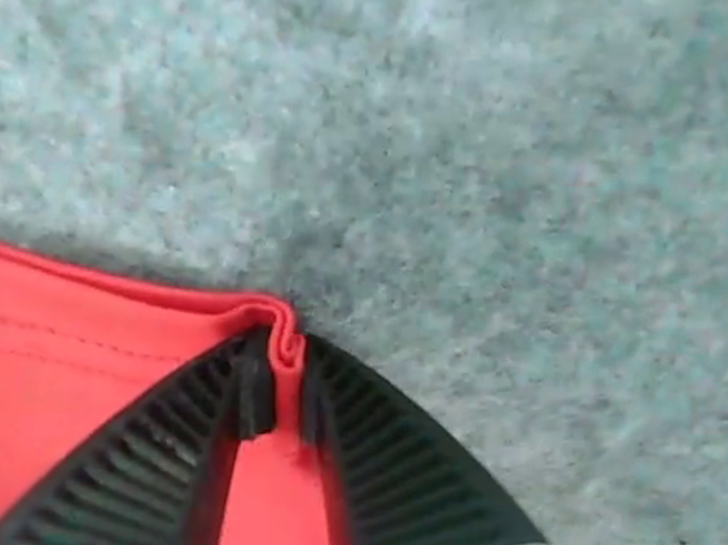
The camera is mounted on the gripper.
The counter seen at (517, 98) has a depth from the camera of 0.102 m.
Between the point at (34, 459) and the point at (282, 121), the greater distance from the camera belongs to the point at (34, 459).
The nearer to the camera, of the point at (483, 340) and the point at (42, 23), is the point at (42, 23).
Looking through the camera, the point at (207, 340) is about 0.117 m away.
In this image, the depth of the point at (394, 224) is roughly 0.111 m.
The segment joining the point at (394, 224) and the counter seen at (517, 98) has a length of 0.027 m.
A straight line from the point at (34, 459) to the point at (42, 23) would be 0.077 m long.
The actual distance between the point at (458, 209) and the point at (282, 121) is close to 0.031 m.
